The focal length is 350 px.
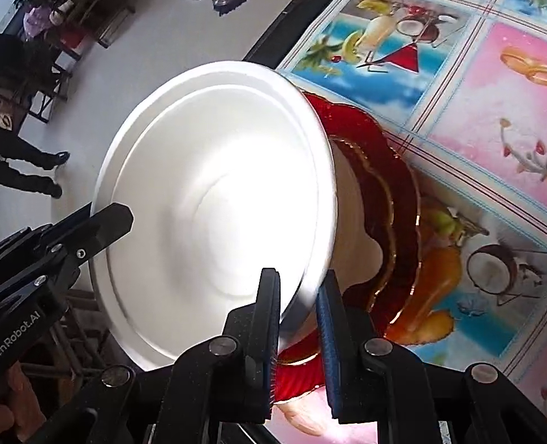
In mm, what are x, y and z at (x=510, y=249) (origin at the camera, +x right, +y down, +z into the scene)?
(144, 21, 177)

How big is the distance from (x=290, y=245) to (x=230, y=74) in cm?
8.3

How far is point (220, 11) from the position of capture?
5.588 feet

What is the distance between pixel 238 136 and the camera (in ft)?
0.566

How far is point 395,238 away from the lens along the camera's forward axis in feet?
0.616

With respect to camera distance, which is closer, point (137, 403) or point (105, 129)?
point (137, 403)

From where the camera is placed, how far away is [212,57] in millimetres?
1608

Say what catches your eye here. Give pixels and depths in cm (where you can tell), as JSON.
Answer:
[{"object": "white plate", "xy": [213, 205], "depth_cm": 18.8}, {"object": "cream plate", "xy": [354, 227]}]

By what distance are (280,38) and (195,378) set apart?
335mm

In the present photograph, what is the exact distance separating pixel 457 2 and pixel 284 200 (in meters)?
0.247

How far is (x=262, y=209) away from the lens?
17.0 centimetres

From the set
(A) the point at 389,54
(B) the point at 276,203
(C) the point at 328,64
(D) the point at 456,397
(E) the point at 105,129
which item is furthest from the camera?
(E) the point at 105,129

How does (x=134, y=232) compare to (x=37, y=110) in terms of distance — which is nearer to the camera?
(x=134, y=232)

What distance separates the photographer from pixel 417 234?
16.9cm

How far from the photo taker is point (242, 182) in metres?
0.178

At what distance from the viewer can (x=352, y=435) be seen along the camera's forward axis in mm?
193

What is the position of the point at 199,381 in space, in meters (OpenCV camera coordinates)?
(-0.016, 0.034, 0.068)

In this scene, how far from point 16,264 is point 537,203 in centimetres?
32.6
